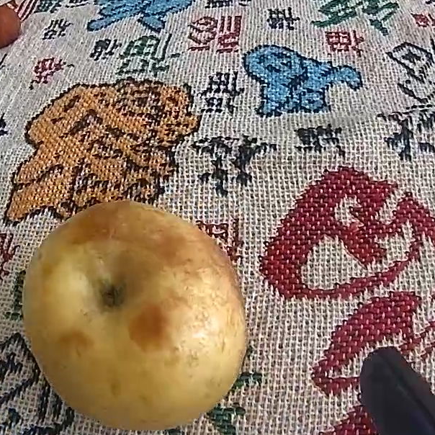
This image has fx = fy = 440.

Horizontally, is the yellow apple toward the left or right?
left

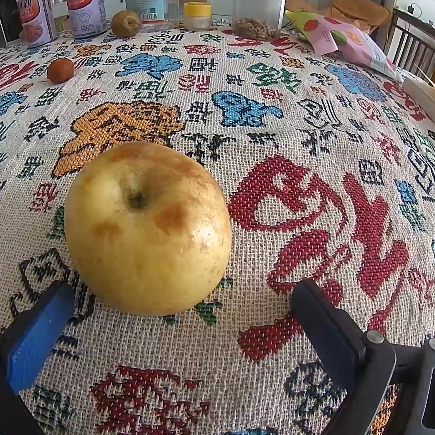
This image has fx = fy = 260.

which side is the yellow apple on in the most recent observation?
left

